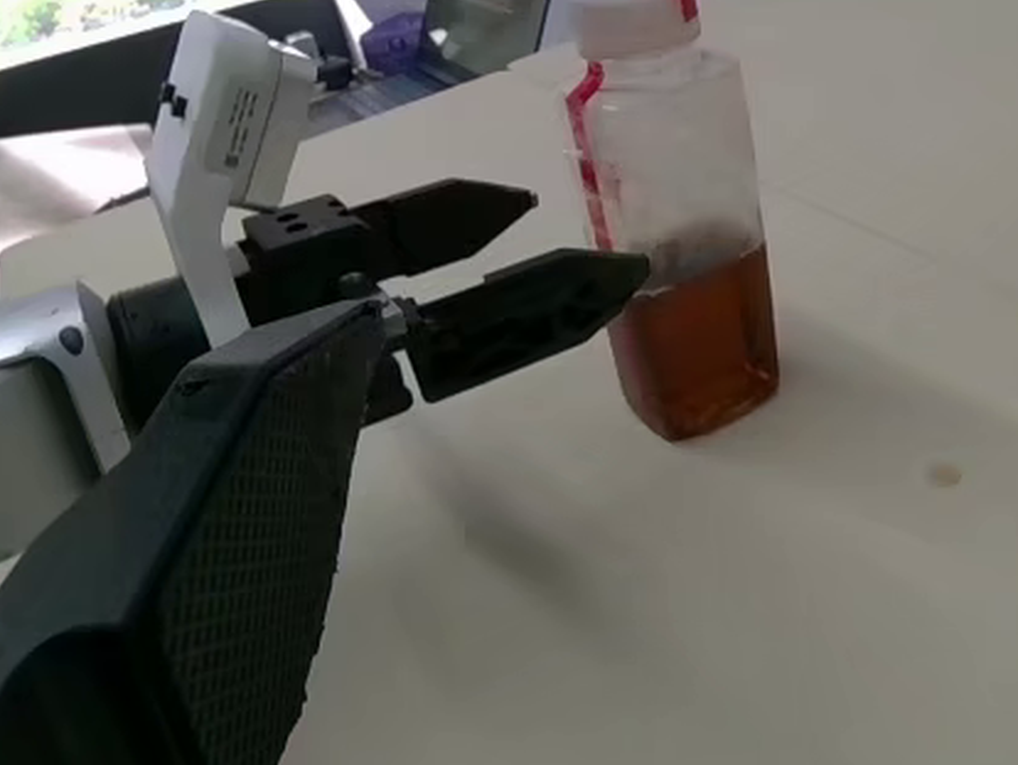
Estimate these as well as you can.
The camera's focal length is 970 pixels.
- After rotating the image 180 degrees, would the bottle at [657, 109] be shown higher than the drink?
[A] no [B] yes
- [A]
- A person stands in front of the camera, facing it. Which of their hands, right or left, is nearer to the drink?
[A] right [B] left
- [B]
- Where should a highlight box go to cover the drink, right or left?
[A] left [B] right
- [B]
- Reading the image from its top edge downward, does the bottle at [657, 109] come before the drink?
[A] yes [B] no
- [A]
